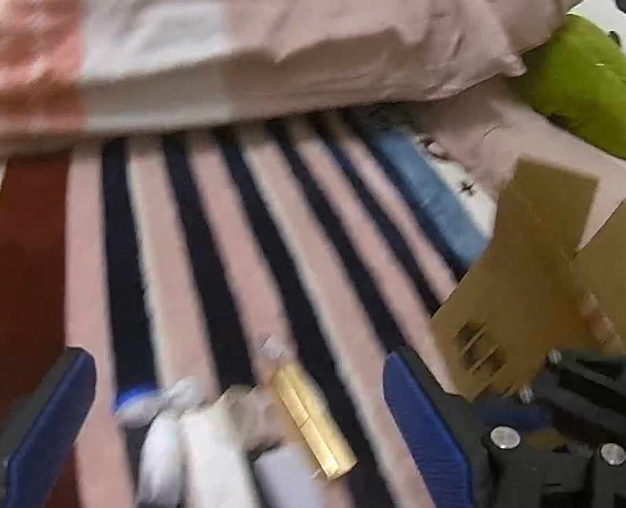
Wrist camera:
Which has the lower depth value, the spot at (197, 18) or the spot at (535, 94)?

The spot at (197, 18)

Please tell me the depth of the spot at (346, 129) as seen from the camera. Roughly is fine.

Approximately 0.59 m

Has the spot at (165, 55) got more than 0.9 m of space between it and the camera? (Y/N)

N

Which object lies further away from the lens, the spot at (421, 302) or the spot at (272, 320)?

The spot at (421, 302)

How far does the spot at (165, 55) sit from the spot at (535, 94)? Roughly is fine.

Approximately 0.64 m

